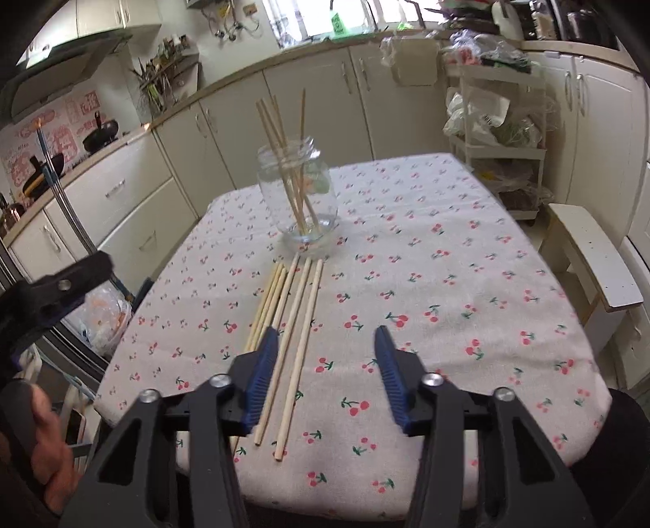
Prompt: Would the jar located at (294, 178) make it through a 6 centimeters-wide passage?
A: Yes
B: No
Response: B

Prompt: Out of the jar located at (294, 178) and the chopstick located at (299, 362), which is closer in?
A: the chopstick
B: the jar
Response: A

